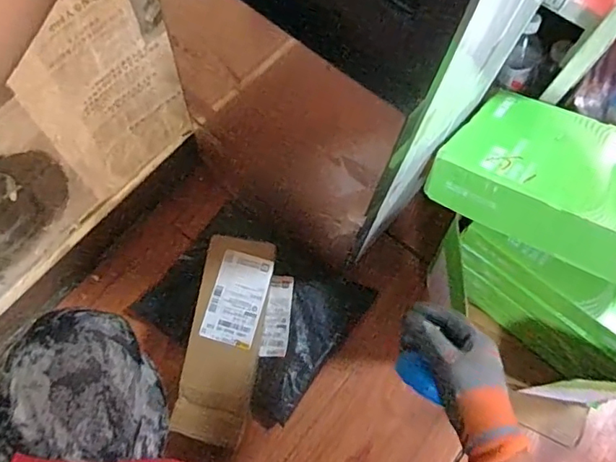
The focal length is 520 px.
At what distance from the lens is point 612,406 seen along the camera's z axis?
83.2 centimetres

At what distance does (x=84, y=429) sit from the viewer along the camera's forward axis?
1.350 ft

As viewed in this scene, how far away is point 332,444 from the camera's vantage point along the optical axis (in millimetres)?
779

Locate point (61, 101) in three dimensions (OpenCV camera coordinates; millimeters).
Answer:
(-278, -146, 577)

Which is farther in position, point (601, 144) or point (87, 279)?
point (87, 279)

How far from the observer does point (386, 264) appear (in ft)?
2.81

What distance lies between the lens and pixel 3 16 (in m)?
0.26

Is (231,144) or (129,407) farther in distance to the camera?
(231,144)

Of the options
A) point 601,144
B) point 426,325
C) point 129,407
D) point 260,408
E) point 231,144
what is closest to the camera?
point 129,407

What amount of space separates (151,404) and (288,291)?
1.254ft

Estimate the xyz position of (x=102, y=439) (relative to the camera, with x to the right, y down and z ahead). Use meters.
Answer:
(-0.168, 0.169, 0.418)

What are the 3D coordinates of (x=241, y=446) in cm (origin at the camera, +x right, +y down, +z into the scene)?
(-9.7, 31.5, 75.6)

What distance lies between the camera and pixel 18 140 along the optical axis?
0.56 m

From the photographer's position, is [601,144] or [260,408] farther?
[260,408]

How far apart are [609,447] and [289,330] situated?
0.52 metres

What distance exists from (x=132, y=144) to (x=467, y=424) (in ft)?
1.86

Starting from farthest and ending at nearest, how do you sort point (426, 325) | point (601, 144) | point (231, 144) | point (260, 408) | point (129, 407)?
1. point (231, 144)
2. point (260, 408)
3. point (601, 144)
4. point (426, 325)
5. point (129, 407)

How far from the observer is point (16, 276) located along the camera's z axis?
0.70m

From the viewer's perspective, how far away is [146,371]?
0.46 m

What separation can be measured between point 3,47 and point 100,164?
455mm

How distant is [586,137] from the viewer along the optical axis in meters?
0.72

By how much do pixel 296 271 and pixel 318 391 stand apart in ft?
0.61

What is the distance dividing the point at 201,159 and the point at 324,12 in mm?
503
